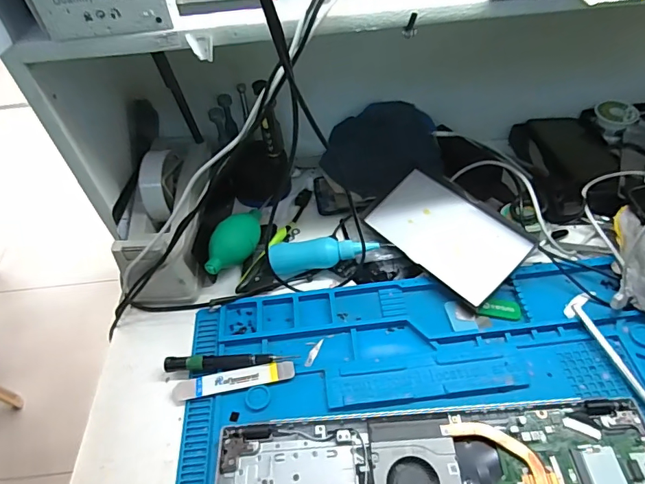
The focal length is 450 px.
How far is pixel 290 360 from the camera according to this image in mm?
444

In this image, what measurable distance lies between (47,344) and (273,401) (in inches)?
54.75

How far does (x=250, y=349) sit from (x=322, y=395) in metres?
0.091

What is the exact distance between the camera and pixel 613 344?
0.433m

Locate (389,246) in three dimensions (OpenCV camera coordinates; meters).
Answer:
(0.078, 0.006, 0.525)

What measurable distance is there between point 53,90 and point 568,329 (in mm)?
539

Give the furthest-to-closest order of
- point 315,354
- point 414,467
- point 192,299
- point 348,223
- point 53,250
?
point 53,250, point 348,223, point 192,299, point 315,354, point 414,467

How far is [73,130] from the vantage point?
431 millimetres

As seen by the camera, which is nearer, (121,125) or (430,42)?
(121,125)

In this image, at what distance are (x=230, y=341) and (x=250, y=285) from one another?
0.068 meters

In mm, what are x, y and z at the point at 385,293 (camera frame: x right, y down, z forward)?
(70, 57, 495)

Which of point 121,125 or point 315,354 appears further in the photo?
point 121,125

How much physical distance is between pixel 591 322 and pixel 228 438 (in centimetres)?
36.2

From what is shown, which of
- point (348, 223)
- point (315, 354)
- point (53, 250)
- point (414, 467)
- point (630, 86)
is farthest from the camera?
point (53, 250)

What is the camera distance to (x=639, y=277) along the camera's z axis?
451mm

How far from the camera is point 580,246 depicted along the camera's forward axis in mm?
519

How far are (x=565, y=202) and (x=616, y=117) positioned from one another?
7.35 inches

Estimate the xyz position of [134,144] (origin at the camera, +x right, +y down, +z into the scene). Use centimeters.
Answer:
(-22.9, -11.8, 55.7)

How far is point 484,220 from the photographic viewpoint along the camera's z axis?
506 mm

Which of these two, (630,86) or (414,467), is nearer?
(414,467)

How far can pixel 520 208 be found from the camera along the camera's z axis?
503 mm

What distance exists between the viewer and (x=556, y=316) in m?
0.459

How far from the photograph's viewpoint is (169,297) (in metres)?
0.497
